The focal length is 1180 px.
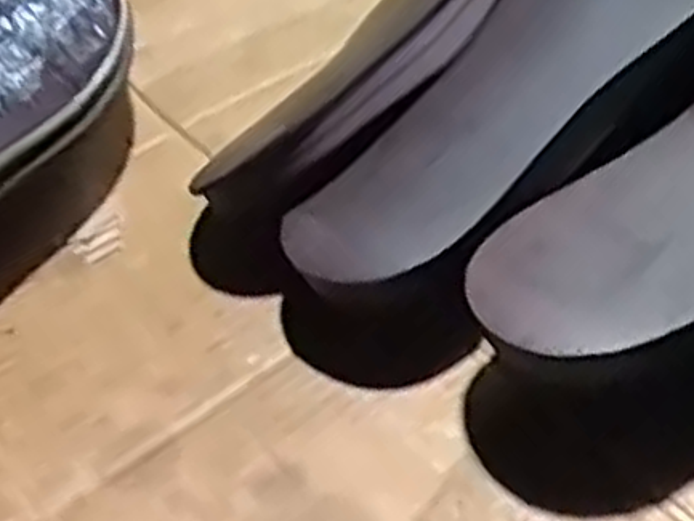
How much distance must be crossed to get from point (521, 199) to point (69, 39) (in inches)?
8.81

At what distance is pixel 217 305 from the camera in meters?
0.466

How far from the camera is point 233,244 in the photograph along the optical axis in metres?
0.467

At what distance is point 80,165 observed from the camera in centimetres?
50.4

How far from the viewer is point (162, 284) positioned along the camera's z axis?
19.17 inches

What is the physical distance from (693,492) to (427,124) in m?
0.173

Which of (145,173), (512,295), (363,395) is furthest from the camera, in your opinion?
(145,173)

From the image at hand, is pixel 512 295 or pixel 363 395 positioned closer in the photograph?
pixel 512 295

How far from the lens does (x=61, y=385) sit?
443mm

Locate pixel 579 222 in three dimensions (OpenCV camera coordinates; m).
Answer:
(0.082, -0.013, 0.413)

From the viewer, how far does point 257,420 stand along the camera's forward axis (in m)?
0.429

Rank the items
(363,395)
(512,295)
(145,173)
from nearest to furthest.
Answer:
(512,295)
(363,395)
(145,173)

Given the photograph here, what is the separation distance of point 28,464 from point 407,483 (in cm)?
13.3

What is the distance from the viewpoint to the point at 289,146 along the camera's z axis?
0.446 metres

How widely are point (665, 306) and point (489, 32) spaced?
177mm

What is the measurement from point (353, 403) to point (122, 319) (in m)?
0.105

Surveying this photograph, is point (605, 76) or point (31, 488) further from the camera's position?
point (605, 76)

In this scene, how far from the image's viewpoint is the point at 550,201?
429 mm

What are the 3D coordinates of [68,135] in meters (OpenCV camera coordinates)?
(-0.115, -0.052, 0.491)

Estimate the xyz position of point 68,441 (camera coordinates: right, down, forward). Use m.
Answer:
(-0.098, 0.063, 0.426)

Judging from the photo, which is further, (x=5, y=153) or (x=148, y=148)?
(x=148, y=148)

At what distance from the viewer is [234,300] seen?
468 millimetres

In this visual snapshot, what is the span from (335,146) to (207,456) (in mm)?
125
